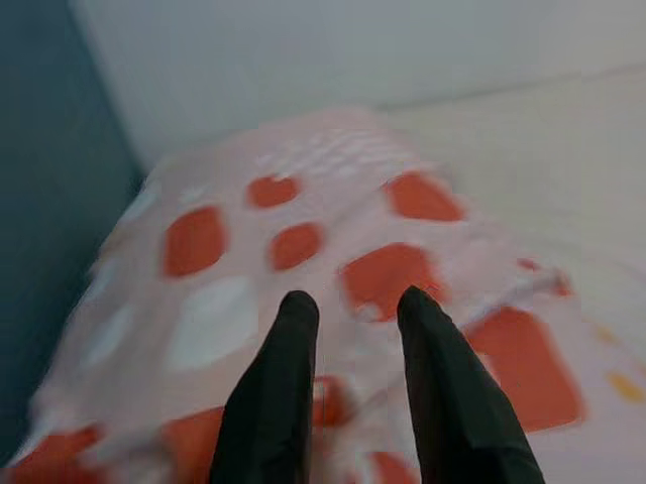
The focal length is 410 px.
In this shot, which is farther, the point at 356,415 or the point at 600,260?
the point at 600,260

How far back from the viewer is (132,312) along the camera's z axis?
23.5 centimetres

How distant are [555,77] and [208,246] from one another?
0.957 metres

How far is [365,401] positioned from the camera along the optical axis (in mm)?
153

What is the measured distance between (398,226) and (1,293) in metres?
0.268

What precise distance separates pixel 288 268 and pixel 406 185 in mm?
110

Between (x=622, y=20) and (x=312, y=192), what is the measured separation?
0.975 meters

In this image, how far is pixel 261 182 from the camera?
1.028ft

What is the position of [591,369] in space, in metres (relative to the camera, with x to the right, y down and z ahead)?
(0.116, 0.056, 0.178)

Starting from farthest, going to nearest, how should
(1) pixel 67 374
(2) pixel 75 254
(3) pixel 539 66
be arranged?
(3) pixel 539 66
(2) pixel 75 254
(1) pixel 67 374

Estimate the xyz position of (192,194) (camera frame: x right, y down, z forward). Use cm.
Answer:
(-10.7, -3.7, 32.8)

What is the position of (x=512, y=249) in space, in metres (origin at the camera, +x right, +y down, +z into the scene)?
(0.107, 0.005, 0.235)

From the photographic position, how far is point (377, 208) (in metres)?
0.261

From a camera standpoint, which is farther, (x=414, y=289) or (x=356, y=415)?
(x=356, y=415)

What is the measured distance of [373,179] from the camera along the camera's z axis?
0.292m

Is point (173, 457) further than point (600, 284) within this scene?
No

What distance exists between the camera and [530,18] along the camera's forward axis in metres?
0.830

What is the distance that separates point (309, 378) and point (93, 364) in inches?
7.41

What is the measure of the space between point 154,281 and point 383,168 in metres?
0.176

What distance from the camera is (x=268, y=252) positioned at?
0.241m

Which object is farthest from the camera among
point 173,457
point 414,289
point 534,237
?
point 534,237

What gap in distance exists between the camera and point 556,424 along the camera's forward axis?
0.160m

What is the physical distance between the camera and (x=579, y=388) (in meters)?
0.172
